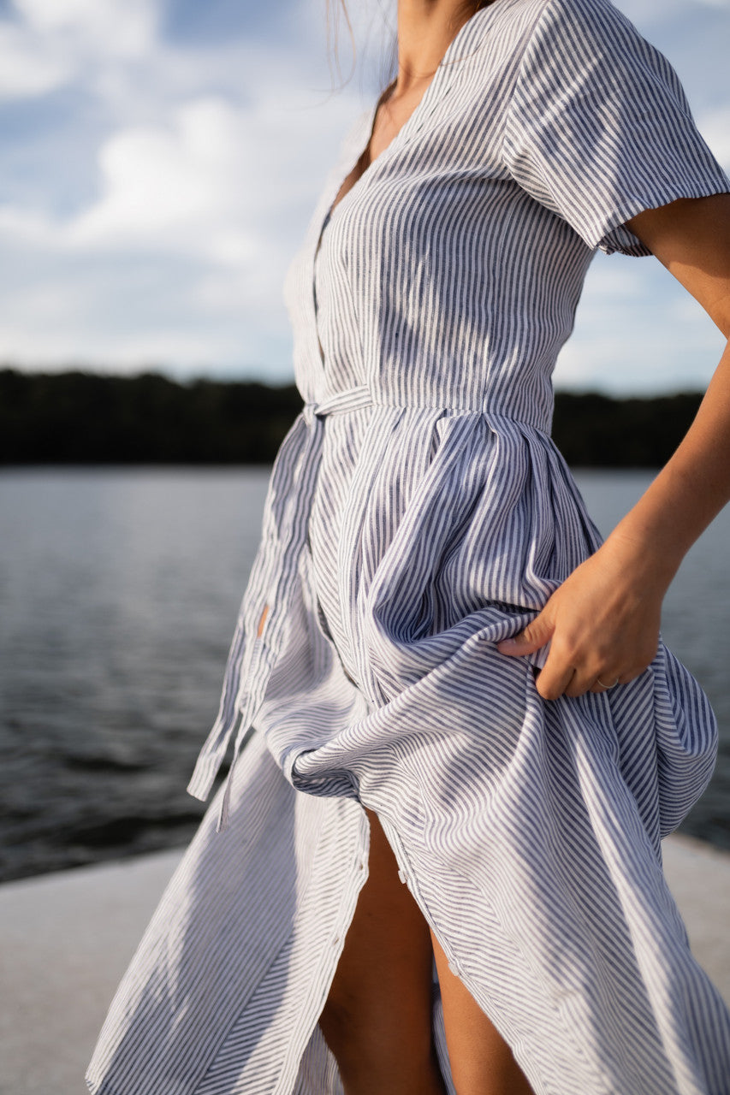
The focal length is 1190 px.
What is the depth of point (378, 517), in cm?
92.7
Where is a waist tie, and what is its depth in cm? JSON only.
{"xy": [270, 587], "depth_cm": 108.1}
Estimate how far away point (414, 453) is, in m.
0.930
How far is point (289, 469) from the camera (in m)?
1.112
